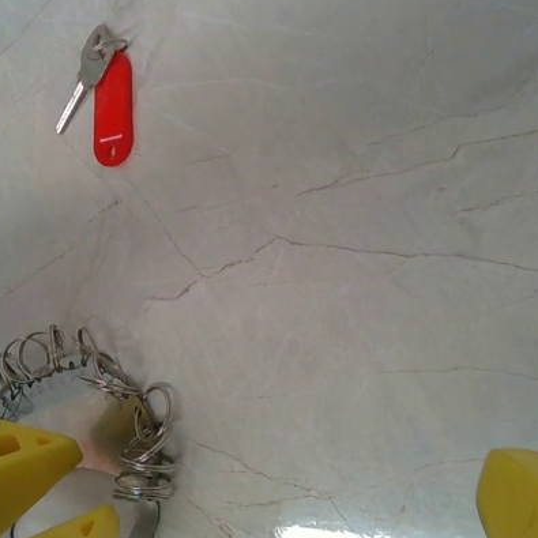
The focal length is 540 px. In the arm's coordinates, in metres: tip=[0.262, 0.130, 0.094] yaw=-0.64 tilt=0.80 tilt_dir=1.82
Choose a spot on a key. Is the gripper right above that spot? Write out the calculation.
Key: pixel (93, 66)
Where the gripper would land: (387, 396)
Gap right in the picture ≈ -0.125 m
Gap up in the picture ≈ 0.130 m
Picture right, in the arm's axes = (cos(yaw), sin(yaw)) = (cos(-0.64), sin(-0.64)) = (0.802, -0.597)
Picture up, in the arm's axes = (-sin(yaw), cos(yaw)) = (0.597, 0.802)
Move = gap right × picture right + gap up × picture up = -0.125 × (0.802, -0.597) + 0.130 × (0.597, 0.802) = (-0.023, 0.179) m
New position = tip + move = (0.262, 0.130) + (-0.023, 0.179) = (0.239, 0.309) m
Distance to move = √((-0.023)² + 0.179²) = 0.180 m
Lined up (within 0.02 m)? 0.180 ≥ 0.02, so no
